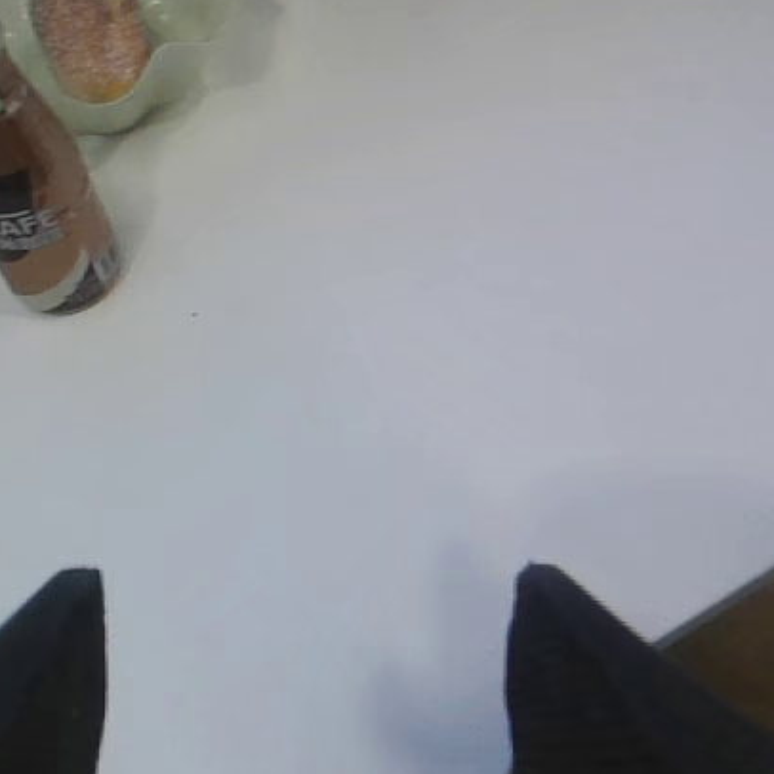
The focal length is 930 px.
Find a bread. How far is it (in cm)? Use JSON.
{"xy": [88, 25], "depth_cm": 50.8}
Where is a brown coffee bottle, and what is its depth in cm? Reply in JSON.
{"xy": [16, 170], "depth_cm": 39.3}
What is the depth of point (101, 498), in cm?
39.6
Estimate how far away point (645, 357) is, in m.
0.398
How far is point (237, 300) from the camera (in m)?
0.452
